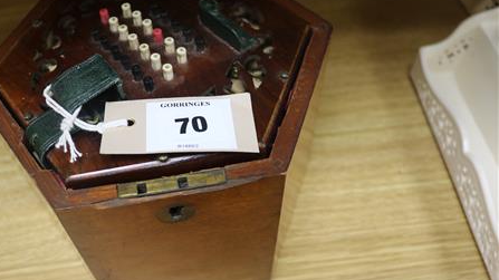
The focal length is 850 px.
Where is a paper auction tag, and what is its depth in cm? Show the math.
Pixel: (181, 125)
Edges: (103, 133), (253, 123)
Size in the image = √((253 − 103)² + (133 − 123)²) = 150 px
Actual size ≈ 8.2 cm
Distance = focal length × actual size / size in the image = 850 × 8.2 / 150 = 46.5 cm
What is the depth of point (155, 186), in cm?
45.6
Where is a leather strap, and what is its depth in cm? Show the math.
Pixel: (70, 100)
Edges: (29, 146), (105, 61)
Size in the image = √((105 − 29)² + (146 − 61)²) = 114 px
Actual size ≈ 6.3 cm
Distance = focal length × actual size / size in the image = 850 × 6.3 / 114 = 47.0 cm
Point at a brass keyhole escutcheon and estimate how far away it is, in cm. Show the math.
Pixel: (175, 213)
Edges: (156, 215), (194, 210)
Size in the image = √((194 − 156)² + (215 − 210)²) = 38 px
Actual size ≈ 2.2 cm
Distance = focal length × actual size / size in the image = 850 × 2.2 / 38 = 49.2 cm
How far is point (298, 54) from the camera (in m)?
0.51
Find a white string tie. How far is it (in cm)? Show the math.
Pixel: (73, 123)
Edges: (42, 95), (126, 125)
Size in the image = √((126 − 42)² + (125 − 95)²) = 89 px
Actual size ≈ 4.9 cm
Distance = focal length × actual size / size in the image = 850 × 4.9 / 89 = 46.8 cm
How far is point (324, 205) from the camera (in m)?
0.63
